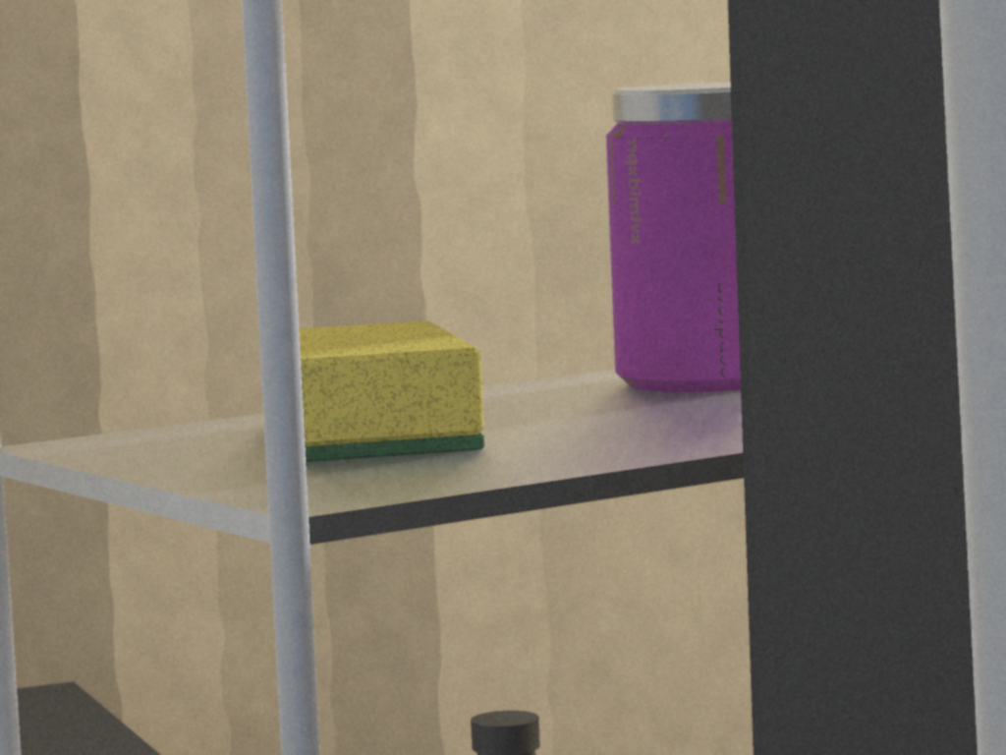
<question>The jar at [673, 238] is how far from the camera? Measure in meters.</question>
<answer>About 1.37 metres.</answer>
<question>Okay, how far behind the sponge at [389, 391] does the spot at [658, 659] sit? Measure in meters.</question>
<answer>About 2.90 metres.</answer>
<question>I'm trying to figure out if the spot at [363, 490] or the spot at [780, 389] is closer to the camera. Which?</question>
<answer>The spot at [780, 389].</answer>
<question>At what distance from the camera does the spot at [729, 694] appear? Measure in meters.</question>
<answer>About 4.14 metres.</answer>
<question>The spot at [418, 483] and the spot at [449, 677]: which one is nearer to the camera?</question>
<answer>The spot at [418, 483].</answer>
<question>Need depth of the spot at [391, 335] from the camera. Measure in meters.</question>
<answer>About 1.30 metres.</answer>
